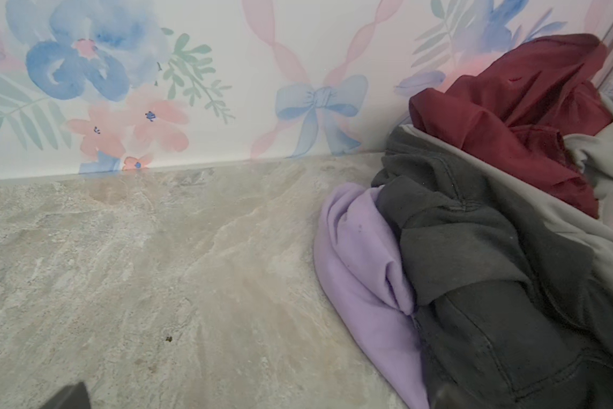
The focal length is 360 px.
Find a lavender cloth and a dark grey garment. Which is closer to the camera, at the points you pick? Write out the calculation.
Lavender cloth: at (366, 288), depth ≈ 34.1 cm
Dark grey garment: at (606, 364), depth ≈ 28.4 cm
Depths: 28.4 < 34.1
Closer: dark grey garment
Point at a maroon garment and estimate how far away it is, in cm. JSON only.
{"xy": [506, 111], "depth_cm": 36.2}
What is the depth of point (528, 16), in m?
0.537
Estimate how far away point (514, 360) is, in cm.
26.5
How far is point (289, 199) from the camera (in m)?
0.461
